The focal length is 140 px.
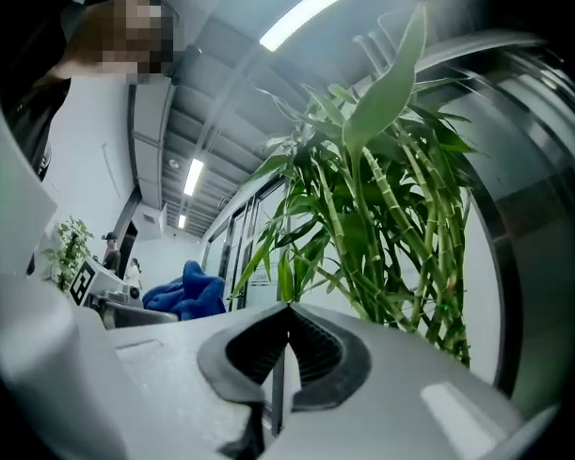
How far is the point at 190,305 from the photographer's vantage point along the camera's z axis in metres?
0.112

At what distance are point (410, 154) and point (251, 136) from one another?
2.468 metres

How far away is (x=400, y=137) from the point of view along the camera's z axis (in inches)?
8.40

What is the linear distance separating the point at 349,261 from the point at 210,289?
0.194 metres

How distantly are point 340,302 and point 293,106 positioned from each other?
2.315 metres

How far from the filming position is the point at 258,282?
1420mm

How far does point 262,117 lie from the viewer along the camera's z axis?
1.763 metres

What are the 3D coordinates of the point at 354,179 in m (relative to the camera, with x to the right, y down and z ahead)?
(0.113, -0.087, 0.221)

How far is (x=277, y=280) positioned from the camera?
117.2 cm

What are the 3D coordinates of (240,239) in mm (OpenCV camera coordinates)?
(-688, 136, 2013)

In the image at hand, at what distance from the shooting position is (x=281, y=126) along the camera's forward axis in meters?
1.900

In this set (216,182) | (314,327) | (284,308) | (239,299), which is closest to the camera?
(314,327)

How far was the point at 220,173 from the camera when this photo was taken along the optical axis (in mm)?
2739

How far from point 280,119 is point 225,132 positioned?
0.920m

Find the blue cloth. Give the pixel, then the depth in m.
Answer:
[187,293], 0.119 m

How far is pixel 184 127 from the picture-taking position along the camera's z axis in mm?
1767

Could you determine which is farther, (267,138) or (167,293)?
(267,138)

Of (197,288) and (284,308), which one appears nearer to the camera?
(284,308)
